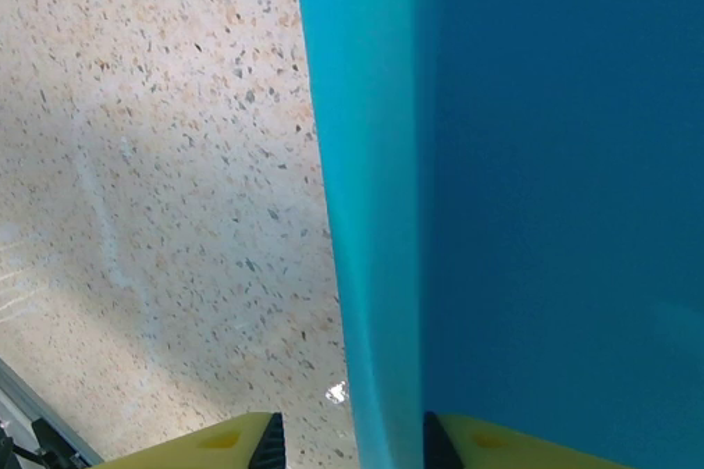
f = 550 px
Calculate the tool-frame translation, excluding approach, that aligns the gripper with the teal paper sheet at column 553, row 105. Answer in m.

0.036 m to the right / 0.050 m up

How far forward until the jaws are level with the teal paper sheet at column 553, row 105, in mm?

approximately 30 mm

